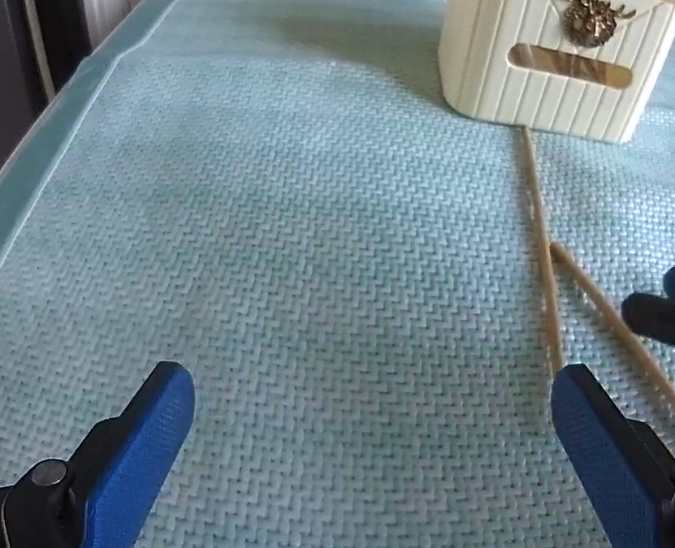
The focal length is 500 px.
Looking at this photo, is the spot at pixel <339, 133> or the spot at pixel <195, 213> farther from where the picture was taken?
The spot at pixel <339, 133>.
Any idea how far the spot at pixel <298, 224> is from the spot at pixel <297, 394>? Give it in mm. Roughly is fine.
99 mm.
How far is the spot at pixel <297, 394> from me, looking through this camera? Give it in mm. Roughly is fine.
204 mm.
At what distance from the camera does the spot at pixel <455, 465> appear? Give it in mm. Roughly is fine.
185 mm.
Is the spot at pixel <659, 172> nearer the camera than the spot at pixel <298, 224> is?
No.
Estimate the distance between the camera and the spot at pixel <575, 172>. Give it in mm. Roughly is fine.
306 mm.
